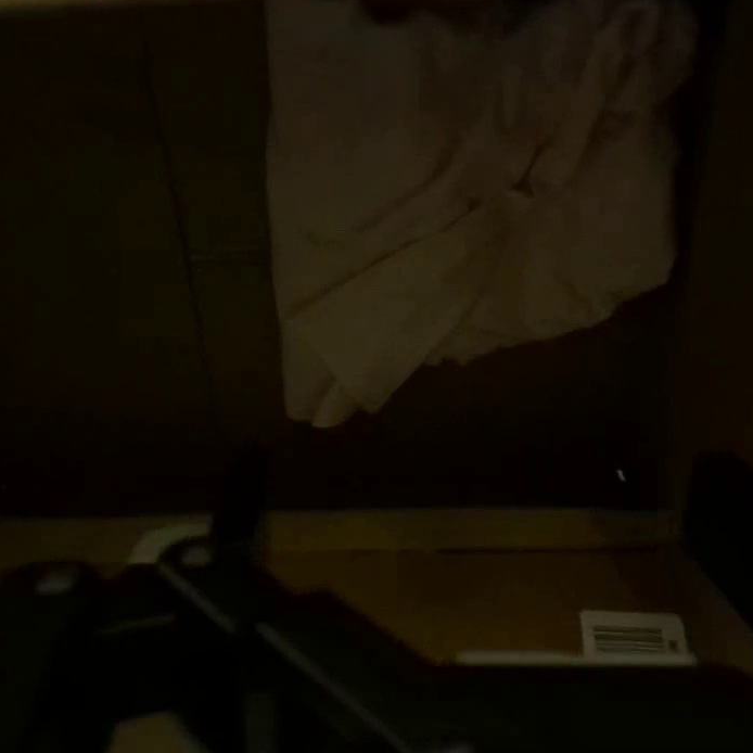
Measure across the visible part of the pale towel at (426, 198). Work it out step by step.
Physical size ≈ 21.7 cm
Opposite edges: (269, 208), (674, 184)
Size in the image = √((674 - 269)² + (208 - 184)²) = 406 px
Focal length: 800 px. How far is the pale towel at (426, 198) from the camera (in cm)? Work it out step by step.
Distance = focal length × physical size / size in the image = 800 × 21.7 / 406 = 42.8 cm
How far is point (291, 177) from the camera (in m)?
0.435
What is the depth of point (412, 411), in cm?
54.0
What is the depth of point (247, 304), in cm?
50.7
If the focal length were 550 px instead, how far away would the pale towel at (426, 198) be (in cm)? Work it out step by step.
Distance = focal length × physical size / size in the image = 550 × 21.7 / 406 = 29.4 cm
